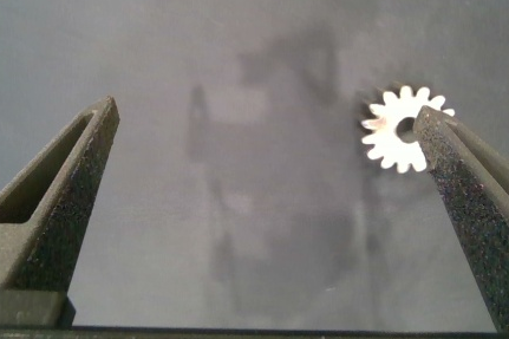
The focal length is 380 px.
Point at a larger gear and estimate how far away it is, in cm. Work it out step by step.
Position in the image: (402, 154)
Opposite edges: (381, 167), (423, 87)
Span in pixels = sqrt((423 - 381)^2 + (167 - 87)^2) = 90 px
True span ≈ 5.4 cm
Distance = focal length * true span / span in pixels = 380 * 5.4 / 90 = 22.8 cm
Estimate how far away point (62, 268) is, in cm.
8.4
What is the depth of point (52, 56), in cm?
26.6
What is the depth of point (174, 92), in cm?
26.1
